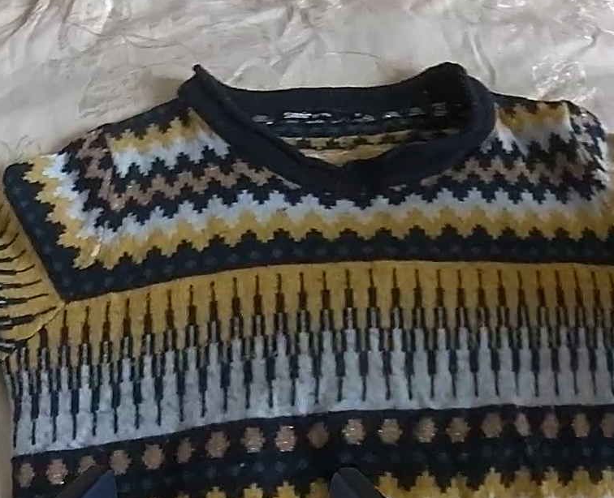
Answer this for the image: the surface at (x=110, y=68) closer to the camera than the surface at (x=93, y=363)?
no

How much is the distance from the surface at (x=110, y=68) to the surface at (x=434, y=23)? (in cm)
24.4 cm

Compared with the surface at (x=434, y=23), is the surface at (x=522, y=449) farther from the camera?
no

